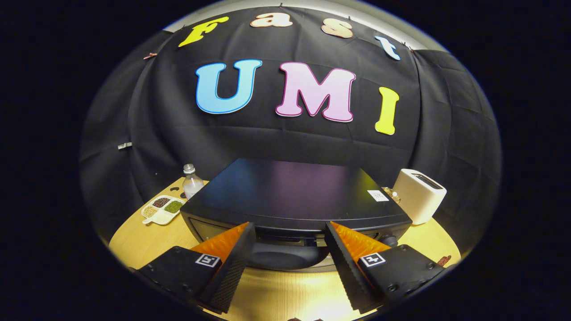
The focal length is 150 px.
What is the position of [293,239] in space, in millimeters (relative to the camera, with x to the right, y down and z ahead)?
(4, 89, 138)

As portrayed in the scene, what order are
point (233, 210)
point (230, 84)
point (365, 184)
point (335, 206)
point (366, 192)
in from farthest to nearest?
point (230, 84)
point (365, 184)
point (366, 192)
point (335, 206)
point (233, 210)

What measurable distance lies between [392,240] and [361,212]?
7.5 cm

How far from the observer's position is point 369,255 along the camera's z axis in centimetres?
6.5

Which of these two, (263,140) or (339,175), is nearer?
(339,175)

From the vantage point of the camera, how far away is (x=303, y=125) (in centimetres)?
62.1

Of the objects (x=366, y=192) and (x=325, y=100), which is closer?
(x=366, y=192)

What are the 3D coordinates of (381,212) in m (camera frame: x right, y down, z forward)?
(0.127, 0.073, 0.165)

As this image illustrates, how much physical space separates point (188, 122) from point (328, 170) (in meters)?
0.652

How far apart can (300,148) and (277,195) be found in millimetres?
485

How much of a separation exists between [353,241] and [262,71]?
0.714 metres

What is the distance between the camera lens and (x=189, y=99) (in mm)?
500

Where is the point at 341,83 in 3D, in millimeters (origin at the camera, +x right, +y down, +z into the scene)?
(241, -447, 552)

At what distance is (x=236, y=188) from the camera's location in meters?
0.201

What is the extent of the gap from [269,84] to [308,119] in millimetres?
252

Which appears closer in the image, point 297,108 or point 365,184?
point 365,184

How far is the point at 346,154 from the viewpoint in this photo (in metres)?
0.682

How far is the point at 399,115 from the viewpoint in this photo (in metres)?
0.630

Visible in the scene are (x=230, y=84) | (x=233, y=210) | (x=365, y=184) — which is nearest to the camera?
(x=233, y=210)

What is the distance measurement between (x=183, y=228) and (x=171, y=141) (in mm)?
513

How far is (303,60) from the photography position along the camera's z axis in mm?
500

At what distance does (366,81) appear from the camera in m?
0.550

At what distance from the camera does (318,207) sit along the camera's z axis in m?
0.175
